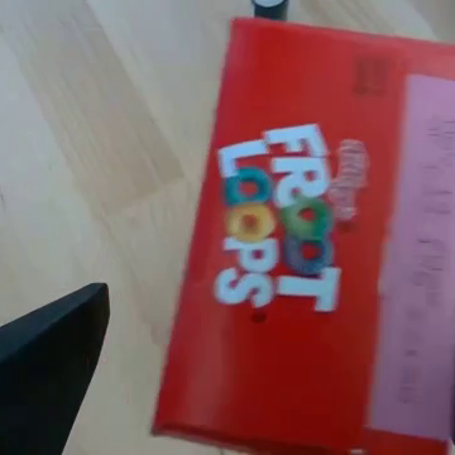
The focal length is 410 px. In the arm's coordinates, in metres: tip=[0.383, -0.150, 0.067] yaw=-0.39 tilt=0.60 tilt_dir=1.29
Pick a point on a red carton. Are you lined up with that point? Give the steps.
Red carton: pixel (319, 240)
Spot straight below the gripper: (251, 302)
Offset right in the picture ≈ 0.010 m
Offset up in the picture ≈ 0.004 m
Picture right, in the arm's axes = (cos(yaw), sin(yaw)) = (cos(-0.39), sin(-0.39)) = (0.925, -0.380)
Picture up, in the arm's axes = (-sin(yaw), cos(yaw)) = (0.380, 0.925)
Move = offset right × picture right + offset up × picture up = 0.010 × (0.925, -0.380) + 0.004 × (0.380, 0.925) = (0.011, 0.000) m
Goal = tip + move = (0.383, -0.150) + (0.011, 0.000) = (0.394, -0.150) m
Length of the move = √(0.011² + 0.000²) = 0.011 m
Lined up (within 0.02 m)? 0.011 < 0.02, so yes
